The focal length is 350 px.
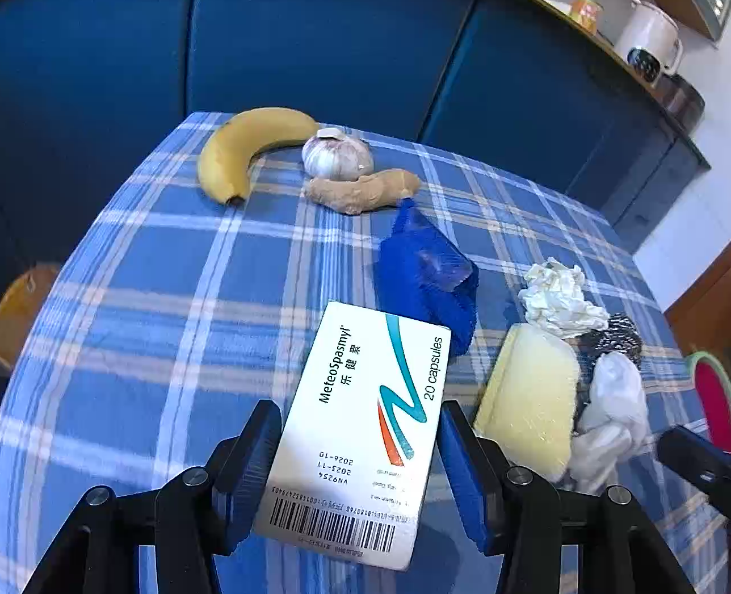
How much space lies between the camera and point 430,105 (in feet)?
1.671

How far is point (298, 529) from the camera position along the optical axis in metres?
0.084

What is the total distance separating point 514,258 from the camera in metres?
0.264

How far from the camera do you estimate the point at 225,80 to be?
383 millimetres

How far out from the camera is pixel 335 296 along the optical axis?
0.192 metres

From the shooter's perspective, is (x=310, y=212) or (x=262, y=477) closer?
(x=262, y=477)

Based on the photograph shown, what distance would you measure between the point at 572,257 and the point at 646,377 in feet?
0.443

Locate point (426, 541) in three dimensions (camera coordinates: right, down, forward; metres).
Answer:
(0.026, 0.102, 0.120)

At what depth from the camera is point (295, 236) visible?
0.216 meters

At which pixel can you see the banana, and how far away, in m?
(239, 157), 0.222 m

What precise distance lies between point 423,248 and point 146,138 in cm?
45.3

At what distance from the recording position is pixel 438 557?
0.116 metres

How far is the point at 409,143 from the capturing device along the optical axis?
35.2cm

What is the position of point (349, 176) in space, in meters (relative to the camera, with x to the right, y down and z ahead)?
(-0.011, -0.089, 0.248)

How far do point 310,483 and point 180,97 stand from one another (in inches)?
19.48

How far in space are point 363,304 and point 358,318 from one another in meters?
0.064

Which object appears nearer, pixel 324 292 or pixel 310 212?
pixel 324 292

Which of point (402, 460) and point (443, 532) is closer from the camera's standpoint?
point (402, 460)

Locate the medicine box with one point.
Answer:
[364,429]
